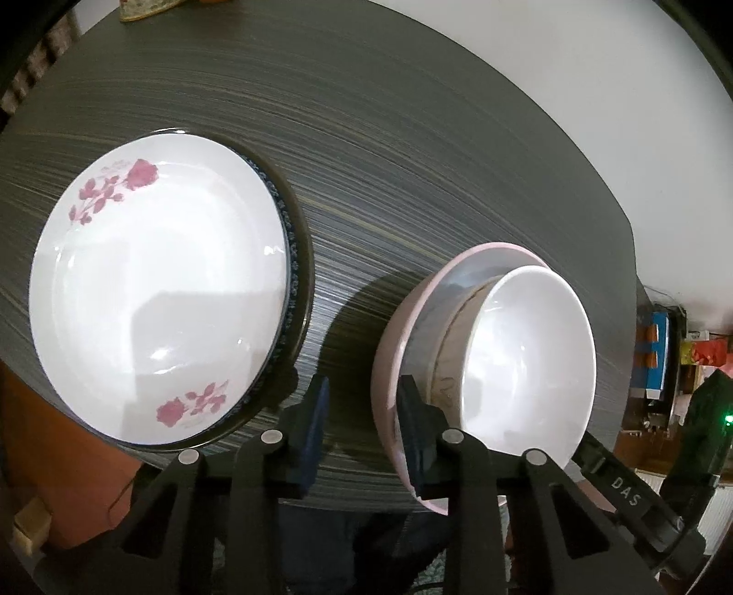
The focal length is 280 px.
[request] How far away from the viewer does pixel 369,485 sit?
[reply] about 17.6 centimetres
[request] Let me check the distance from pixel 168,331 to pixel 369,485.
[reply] about 16.5 centimetres
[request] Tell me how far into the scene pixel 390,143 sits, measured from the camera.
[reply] about 19.1 centimetres
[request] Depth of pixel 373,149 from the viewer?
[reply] about 18.5 centimetres
